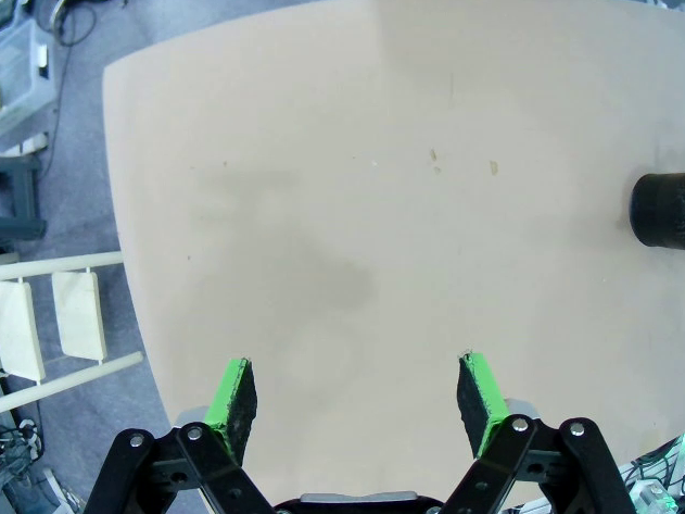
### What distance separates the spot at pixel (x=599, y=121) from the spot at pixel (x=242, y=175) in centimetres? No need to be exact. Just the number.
36

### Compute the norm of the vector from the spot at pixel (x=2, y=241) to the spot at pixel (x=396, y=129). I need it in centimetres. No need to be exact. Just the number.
170

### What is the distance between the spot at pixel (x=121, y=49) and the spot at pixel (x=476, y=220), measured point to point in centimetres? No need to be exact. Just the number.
142

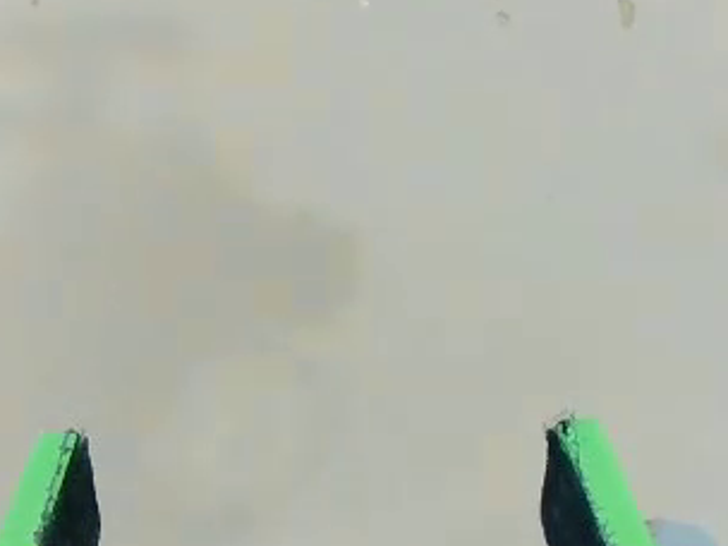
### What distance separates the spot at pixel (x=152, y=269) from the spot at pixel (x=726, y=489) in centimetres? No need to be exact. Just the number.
29

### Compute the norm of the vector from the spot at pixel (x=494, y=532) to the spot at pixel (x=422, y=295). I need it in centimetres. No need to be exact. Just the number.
12

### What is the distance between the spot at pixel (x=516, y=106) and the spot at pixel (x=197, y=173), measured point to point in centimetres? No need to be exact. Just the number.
13

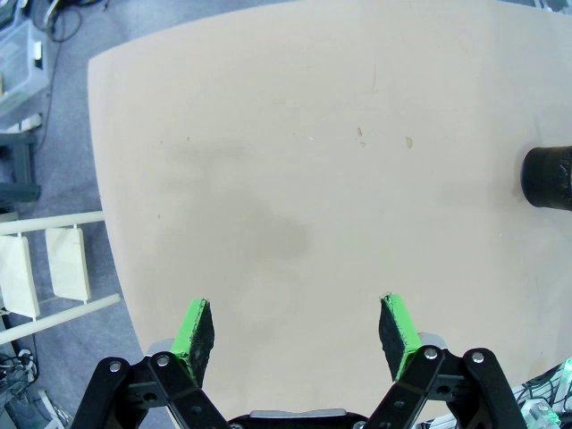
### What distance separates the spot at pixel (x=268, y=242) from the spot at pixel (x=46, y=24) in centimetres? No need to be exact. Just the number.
164

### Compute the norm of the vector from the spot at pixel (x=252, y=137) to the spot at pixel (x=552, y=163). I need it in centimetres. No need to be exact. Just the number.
35

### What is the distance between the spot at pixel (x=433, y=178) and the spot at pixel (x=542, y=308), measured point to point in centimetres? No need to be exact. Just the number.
28

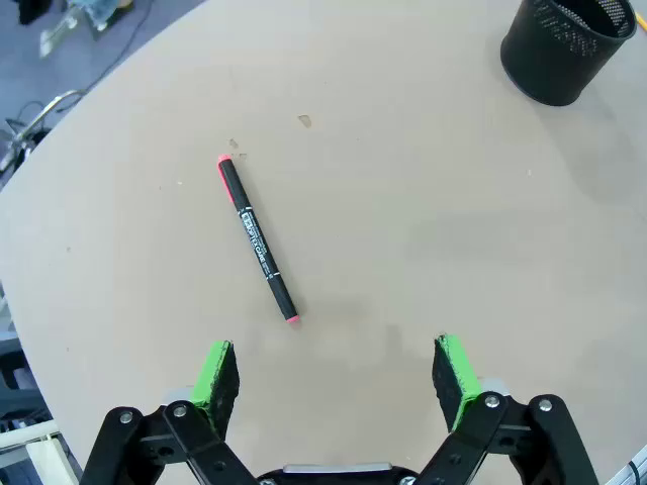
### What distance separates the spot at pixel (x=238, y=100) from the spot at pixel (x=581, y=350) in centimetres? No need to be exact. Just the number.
33

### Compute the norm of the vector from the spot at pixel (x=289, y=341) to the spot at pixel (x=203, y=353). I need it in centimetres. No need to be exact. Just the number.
7

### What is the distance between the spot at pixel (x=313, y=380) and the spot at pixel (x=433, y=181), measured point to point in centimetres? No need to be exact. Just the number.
16

